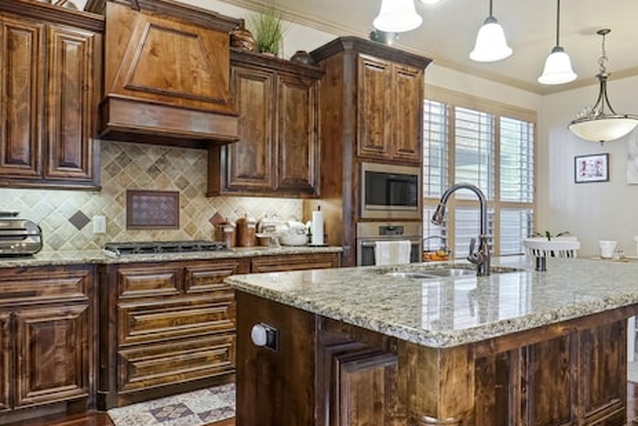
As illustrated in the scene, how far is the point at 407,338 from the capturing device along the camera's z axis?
103 centimetres

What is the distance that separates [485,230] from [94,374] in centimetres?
234

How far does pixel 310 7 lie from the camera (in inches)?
160

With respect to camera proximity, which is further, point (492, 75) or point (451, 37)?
point (492, 75)

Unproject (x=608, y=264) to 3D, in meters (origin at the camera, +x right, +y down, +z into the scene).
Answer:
(1.50, 0.27, 2.42)

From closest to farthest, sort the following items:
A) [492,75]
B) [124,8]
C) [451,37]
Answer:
[124,8] → [451,37] → [492,75]

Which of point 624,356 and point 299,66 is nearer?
point 624,356

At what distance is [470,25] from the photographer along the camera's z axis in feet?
14.5

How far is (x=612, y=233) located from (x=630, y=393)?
10.7ft

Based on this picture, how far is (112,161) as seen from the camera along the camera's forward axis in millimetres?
3337

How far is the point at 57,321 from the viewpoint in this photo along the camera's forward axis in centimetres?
265

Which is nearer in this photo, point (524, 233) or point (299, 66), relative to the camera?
point (299, 66)

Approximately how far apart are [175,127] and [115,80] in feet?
1.45

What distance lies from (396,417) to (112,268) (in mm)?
1940

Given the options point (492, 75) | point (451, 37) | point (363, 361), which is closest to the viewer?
point (363, 361)

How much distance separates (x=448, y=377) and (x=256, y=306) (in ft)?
2.77

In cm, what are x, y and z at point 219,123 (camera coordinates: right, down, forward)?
(-68, -62, 326)

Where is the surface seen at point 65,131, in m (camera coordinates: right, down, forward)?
(-1.56, -0.50, 2.94)

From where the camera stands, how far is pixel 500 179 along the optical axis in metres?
5.91

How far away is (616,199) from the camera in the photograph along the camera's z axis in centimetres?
567

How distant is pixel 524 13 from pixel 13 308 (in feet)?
14.5

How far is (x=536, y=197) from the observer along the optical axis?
252 inches

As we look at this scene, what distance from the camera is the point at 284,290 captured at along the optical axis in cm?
149
